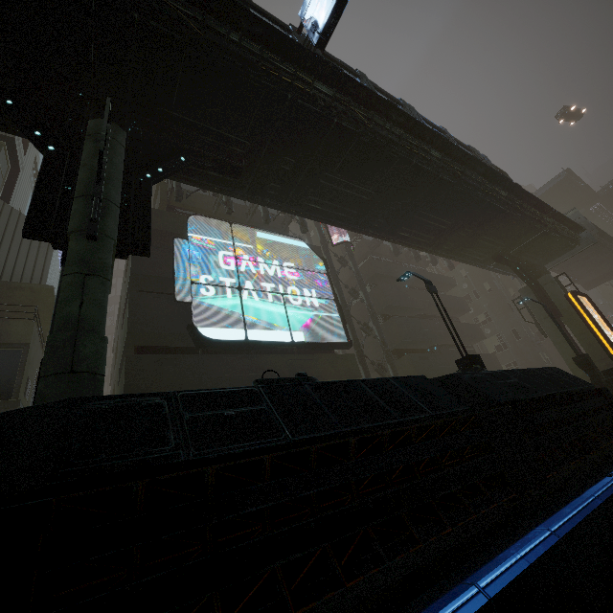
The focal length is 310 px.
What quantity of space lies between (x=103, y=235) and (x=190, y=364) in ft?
27.7

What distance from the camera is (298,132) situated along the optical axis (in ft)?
34.6

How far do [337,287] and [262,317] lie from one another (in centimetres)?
787

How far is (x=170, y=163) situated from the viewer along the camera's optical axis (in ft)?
29.2

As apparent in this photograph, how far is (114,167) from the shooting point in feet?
21.8

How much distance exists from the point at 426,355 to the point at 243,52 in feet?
66.7

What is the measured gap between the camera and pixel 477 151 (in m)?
17.9

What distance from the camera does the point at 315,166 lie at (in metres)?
11.9

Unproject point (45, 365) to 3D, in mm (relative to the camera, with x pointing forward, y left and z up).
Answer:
(4305, 3666, -827)

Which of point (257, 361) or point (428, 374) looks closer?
point (257, 361)

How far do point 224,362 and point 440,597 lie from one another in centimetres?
1244

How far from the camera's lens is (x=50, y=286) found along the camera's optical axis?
1552cm

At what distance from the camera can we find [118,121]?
9.02 metres

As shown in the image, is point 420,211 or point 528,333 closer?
point 420,211

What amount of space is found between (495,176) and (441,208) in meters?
3.25

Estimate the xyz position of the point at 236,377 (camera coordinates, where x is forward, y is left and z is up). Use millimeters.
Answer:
(13898, 3192, -3236)

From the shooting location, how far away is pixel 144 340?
1346 centimetres

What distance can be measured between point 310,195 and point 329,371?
30.2 ft

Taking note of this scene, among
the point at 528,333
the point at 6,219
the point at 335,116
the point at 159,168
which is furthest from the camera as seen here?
the point at 528,333

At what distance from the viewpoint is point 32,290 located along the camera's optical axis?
15344 mm

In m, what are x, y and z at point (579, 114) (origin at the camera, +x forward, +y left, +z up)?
(40.53, -36.16, 25.40)

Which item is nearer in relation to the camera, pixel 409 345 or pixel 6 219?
pixel 6 219

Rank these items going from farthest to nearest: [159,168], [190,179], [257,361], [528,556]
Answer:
[257,361]
[190,179]
[159,168]
[528,556]
